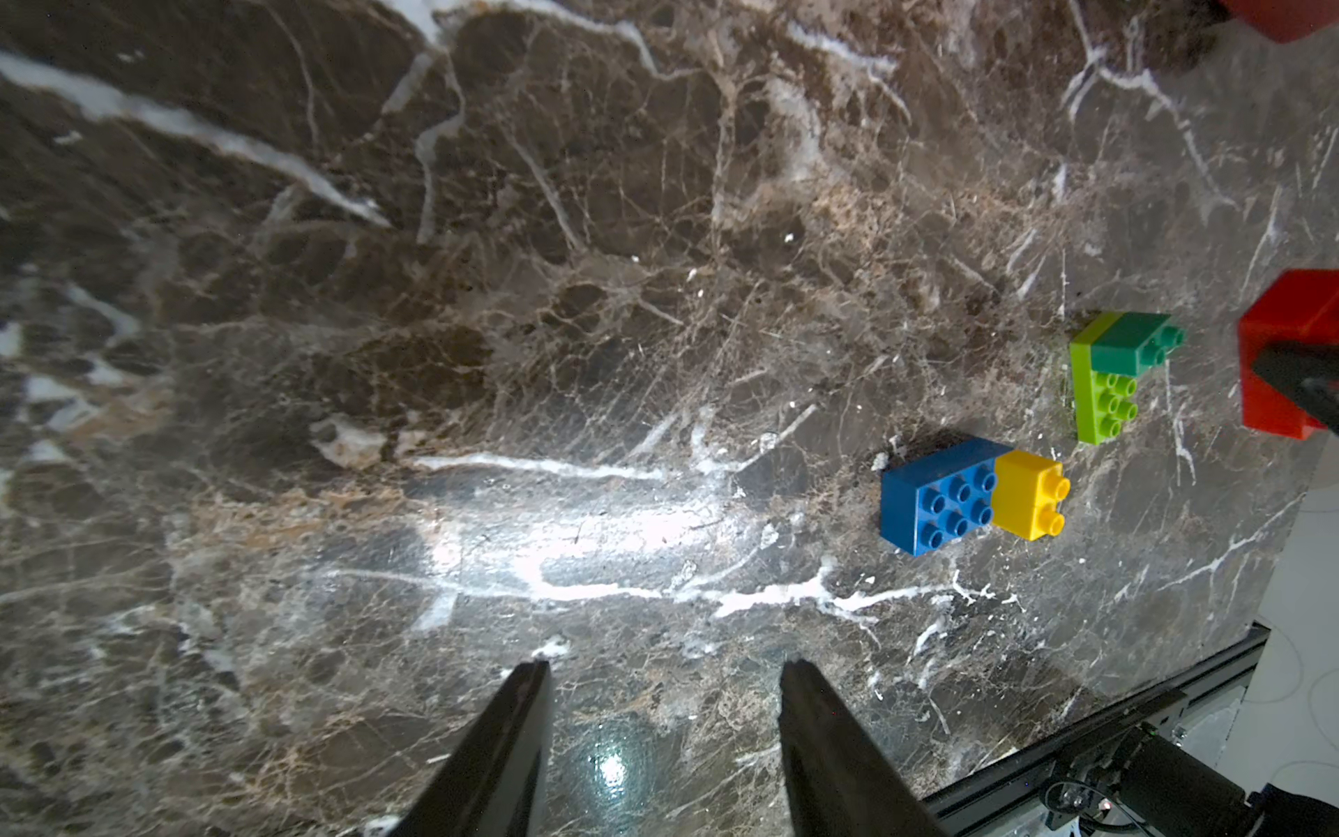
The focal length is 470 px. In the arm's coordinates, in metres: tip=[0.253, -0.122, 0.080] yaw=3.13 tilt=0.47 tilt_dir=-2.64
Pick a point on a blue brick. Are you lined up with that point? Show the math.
Blue brick: pixel (939, 499)
Where the gripper would land: (578, 528)
Gap right in the picture ≈ 0.152 m
Gap up in the picture ≈ -0.009 m, ignoring height (the point only appears above the landing spot because of the viewpoint)
Picture right, in the arm's axes = (cos(yaw), sin(yaw)) = (cos(3.13), sin(3.13)) = (-1.000, 0.012)
Picture up, in the arm's axes = (-sin(yaw), cos(yaw)) = (-0.012, -1.000)
Move = gap right * picture right + gap up * picture up = 0.152 * (-1.000, 0.012) + (-0.009) * (-0.012, -1.000) = (-0.152, 0.011) m
New position = tip + move = (0.253, -0.122) + (-0.152, 0.011) = (0.101, -0.111) m
Distance to move = sqrt((-0.152)^2 + 0.011^2) = 0.152 m
Lined up (within 0.02 m)? 0.152 >= 0.02, so no
